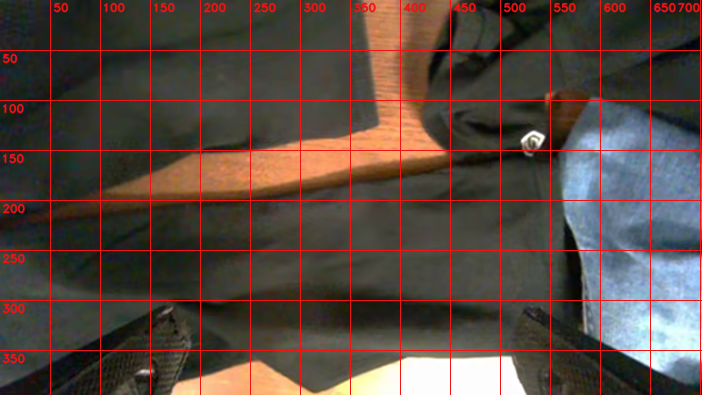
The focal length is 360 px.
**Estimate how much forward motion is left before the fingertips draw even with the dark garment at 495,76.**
5.4 in along the approach axis.

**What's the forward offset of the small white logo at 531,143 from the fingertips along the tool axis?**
Roughly 6.3 in.

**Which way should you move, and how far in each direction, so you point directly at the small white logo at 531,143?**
Adjust 4.8 in right and 0.2 in up.

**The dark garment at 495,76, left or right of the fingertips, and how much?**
For the dark garment at 495,76: 3.2 in right.

